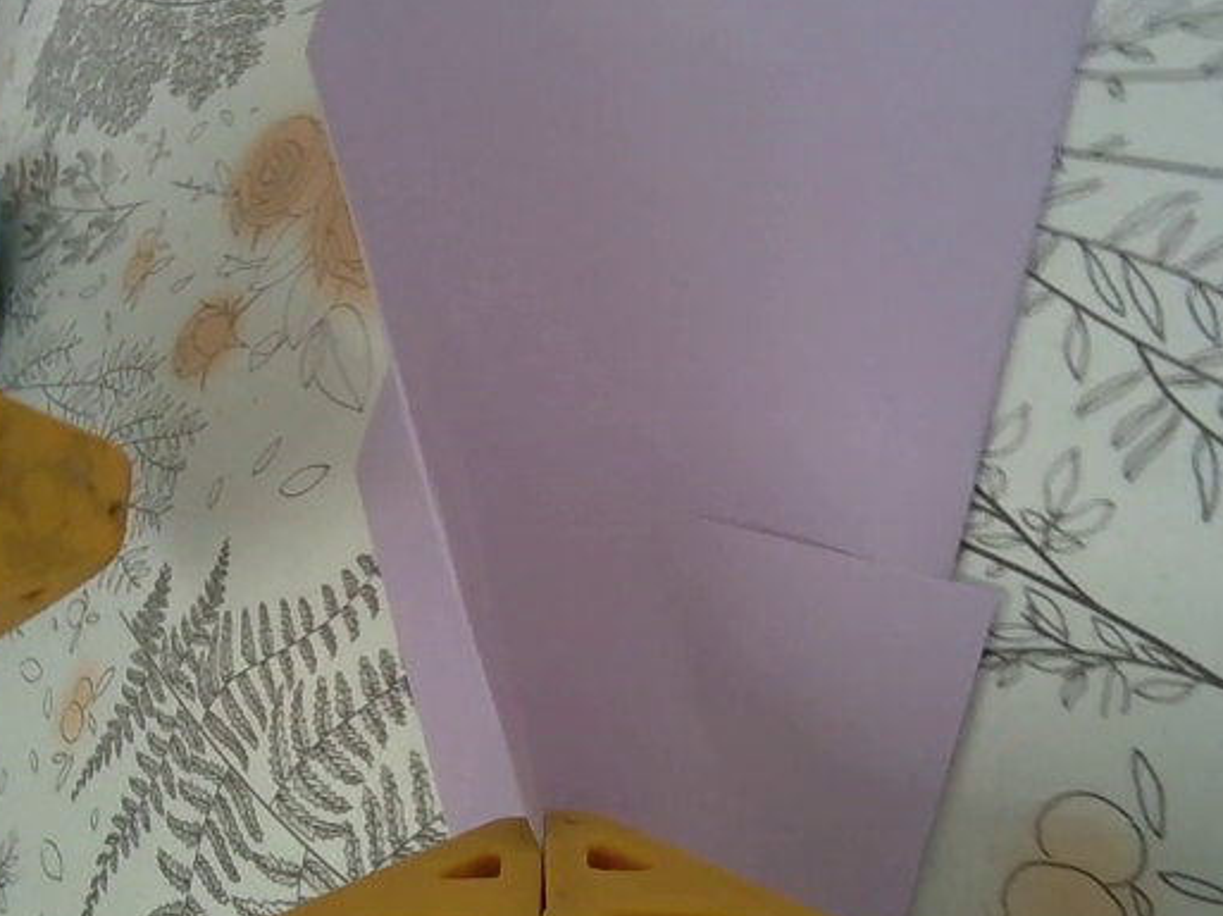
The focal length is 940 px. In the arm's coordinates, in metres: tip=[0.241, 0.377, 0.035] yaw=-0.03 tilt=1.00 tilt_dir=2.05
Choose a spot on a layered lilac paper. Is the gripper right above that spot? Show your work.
Layered lilac paper: pixel (697, 208)
Going straight down, the gripper lands at: (651, 868)
Error right in the picture ~ 0.016 m
Error up in the picture ~ 0.082 m
Picture right, in the arm's axes = (cos(yaw), sin(yaw)) = (cos(-0.03), sin(-0.03)) = (1.000, -0.030)
Picture up, in the arm's axes = (-sin(yaw), cos(yaw)) = (0.030, 1.000)
Move = error right * picture right + error up * picture up = 0.016 * (1.000, -0.030) + 0.082 * (0.030, 1.000) = (0.018, 0.082) m
Goal = tip + move = (0.241, 0.377) + (0.018, 0.082) = (0.259, 0.459) m
Length of the move = sqrt(0.018**2 + 0.082**2) = 0.084 m
Lined up (within 0.02 m)? 0.084 >= 0.02, so no
